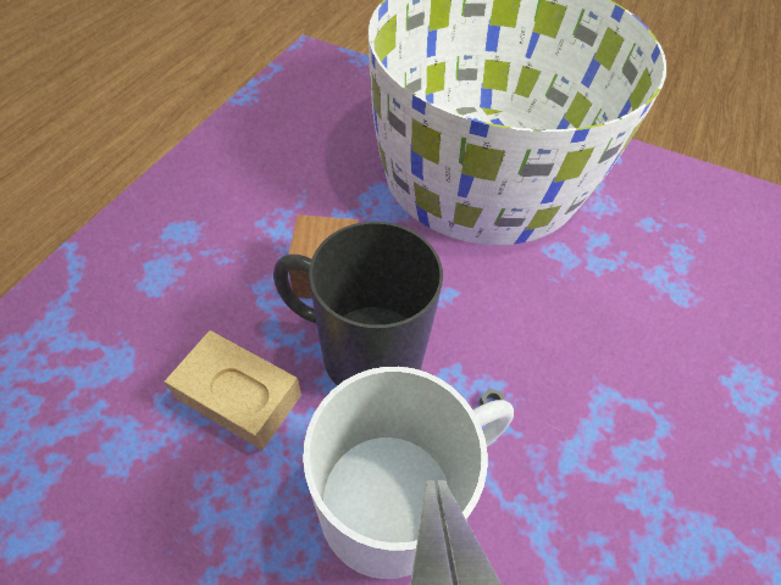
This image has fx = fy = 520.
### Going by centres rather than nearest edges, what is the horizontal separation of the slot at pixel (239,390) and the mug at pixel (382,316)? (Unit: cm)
10cm

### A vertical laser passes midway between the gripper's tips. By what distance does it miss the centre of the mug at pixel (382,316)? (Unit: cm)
15cm

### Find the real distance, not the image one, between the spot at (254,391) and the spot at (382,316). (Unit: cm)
11cm

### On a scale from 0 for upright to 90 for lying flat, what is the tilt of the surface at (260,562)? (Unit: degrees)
90°

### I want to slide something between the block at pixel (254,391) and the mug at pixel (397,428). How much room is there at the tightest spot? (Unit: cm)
5cm

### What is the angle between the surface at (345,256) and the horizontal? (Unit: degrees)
89°

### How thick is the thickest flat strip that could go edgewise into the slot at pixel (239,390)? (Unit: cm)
2cm

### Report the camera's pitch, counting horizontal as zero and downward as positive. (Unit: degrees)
55°

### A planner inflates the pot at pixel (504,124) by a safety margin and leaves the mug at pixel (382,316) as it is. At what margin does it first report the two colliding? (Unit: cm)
8cm

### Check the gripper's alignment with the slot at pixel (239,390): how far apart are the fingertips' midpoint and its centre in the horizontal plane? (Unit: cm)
15cm

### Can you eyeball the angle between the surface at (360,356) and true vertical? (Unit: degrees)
1°

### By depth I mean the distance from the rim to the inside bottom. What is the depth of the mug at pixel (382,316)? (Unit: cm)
10cm

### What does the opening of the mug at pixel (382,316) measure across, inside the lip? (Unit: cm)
8cm

